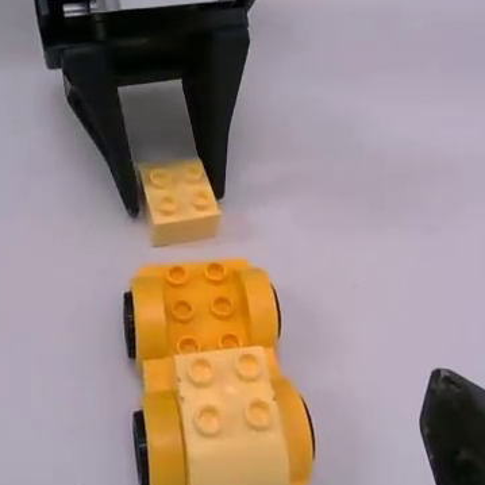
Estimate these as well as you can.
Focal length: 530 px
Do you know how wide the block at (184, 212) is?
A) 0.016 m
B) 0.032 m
B) 0.032 m
